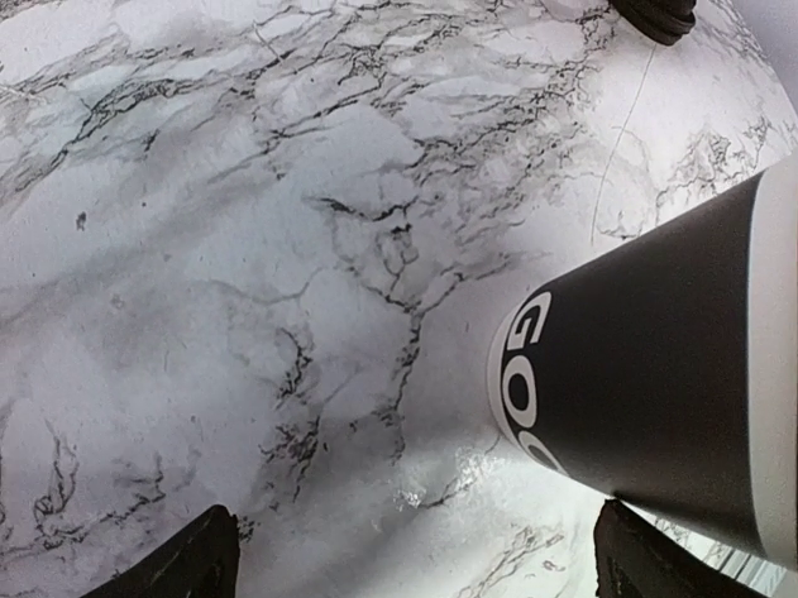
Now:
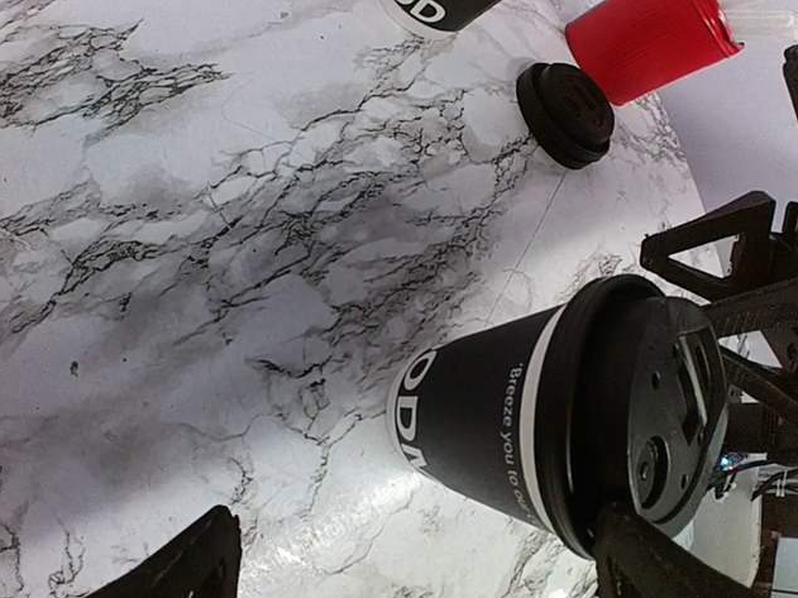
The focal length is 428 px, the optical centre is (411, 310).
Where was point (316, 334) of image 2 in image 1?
[396, 170]
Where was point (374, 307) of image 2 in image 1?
[467, 145]
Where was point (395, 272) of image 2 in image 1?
[487, 110]
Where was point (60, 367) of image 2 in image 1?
[64, 221]
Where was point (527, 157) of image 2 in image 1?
[613, 24]
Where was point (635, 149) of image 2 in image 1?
[719, 41]
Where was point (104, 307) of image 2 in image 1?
[124, 149]
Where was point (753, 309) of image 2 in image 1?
moved
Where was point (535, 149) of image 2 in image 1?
[619, 19]
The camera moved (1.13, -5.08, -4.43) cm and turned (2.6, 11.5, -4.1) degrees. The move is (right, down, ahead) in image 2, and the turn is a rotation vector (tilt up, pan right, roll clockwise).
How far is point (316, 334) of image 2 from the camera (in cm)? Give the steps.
Same point in image 1: (396, 170)
Lens distortion: small
Without the rotation = (396, 170) rotated by (-2.6, -11.5, 4.1) degrees = (319, 184)
Disparity in y = 184 - 334 = -150 px
Pixels from centre = 184 - 310 = -126 px
Depth = (focal length * move down - pixels from centre * move ahead) / disparity = (428 * (-5.08) - (-126) * (-4.43)) / (-150) = (-2174.24 - 558.18) / (-150) = -2732.42 / (-150) = 18.2 cm
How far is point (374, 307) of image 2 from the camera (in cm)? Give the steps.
Same point in image 1: (467, 145)
Lens distortion: too large to triangulate
Depth by eye ~ 19.4 cm
